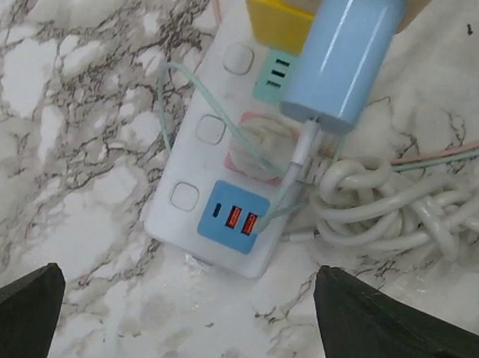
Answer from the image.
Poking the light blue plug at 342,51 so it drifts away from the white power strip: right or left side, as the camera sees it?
Left
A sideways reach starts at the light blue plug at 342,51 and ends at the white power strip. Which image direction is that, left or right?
Left
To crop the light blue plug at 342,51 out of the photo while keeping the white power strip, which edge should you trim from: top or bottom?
Top
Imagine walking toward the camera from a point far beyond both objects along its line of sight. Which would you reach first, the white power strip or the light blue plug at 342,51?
The white power strip
